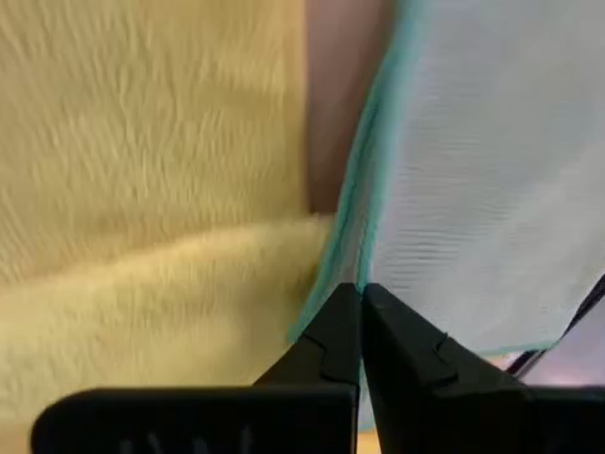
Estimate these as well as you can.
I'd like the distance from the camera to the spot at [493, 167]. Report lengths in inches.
5.6

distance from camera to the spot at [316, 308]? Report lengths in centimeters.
13.5

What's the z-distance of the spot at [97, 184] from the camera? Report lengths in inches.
3.7

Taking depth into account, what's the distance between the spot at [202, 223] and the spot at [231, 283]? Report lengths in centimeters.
2.1

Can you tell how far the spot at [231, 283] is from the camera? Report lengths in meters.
0.120

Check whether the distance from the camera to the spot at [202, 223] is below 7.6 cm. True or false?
False

